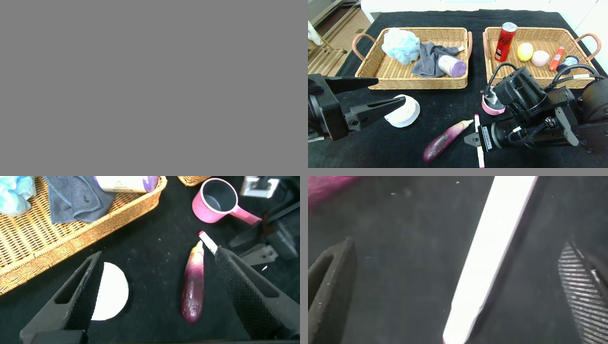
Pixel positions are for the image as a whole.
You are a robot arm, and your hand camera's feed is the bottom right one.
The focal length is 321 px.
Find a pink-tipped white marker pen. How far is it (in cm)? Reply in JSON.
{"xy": [500, 226], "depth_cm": 14.3}
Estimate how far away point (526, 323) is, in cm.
16.6
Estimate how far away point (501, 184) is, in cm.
13.4
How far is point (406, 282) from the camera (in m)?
0.194
